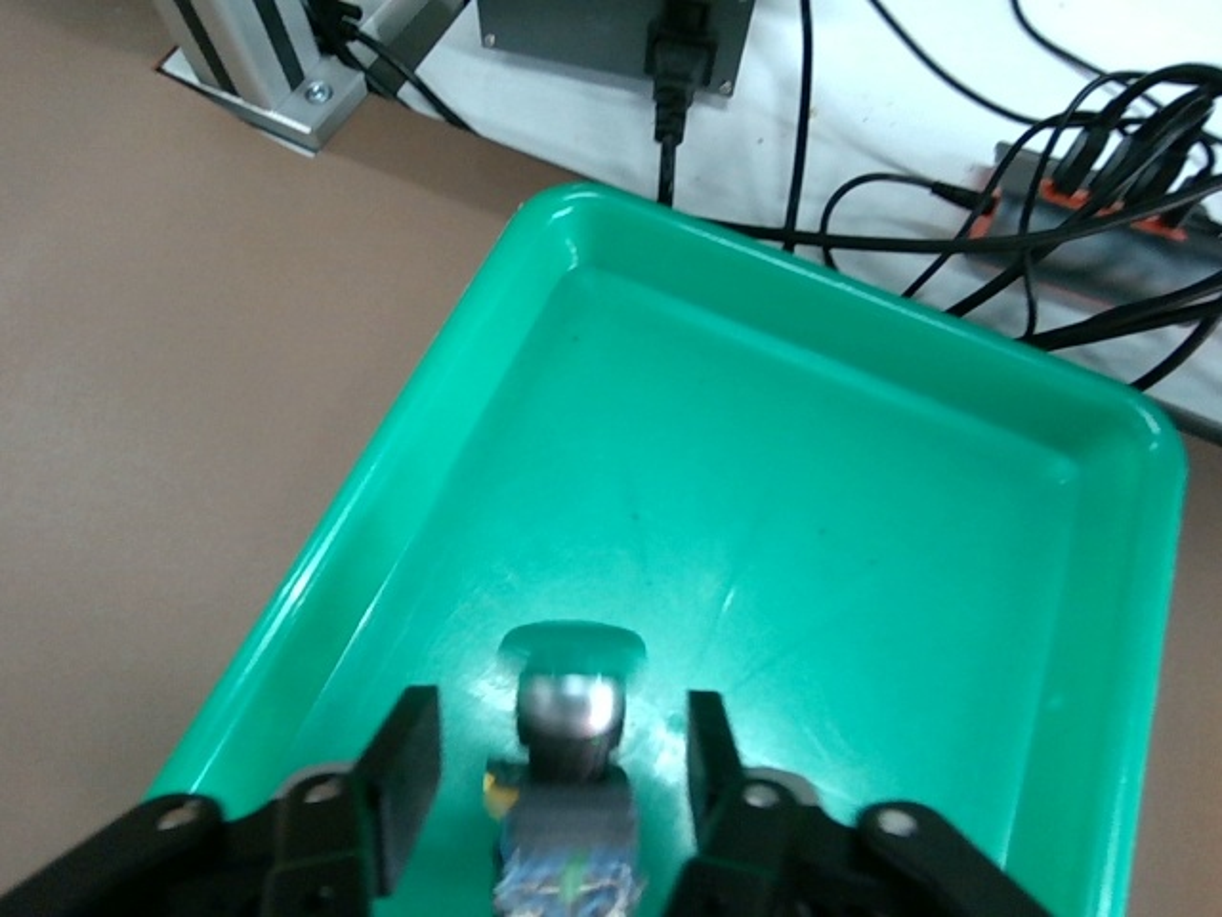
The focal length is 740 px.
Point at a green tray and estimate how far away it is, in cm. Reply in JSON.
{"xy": [867, 520], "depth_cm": 26.0}
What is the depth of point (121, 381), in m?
0.27
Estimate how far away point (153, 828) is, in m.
0.10
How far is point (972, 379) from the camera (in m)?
0.27
